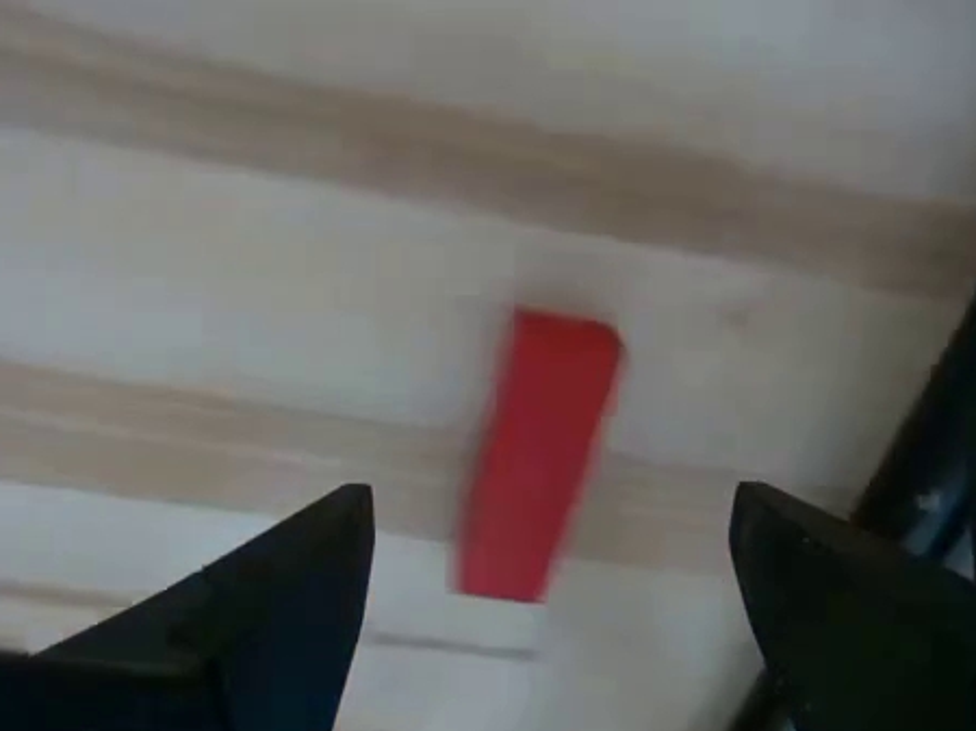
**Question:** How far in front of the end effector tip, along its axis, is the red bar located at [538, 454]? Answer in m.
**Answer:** Roughly 0.060 m.

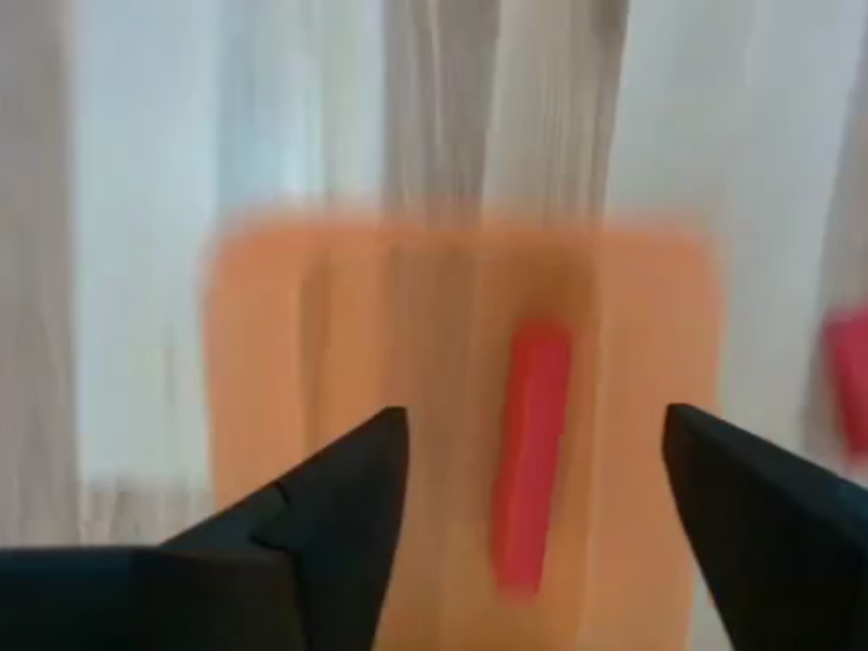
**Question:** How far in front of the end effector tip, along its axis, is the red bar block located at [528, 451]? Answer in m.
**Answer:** Roughly 0.082 m.

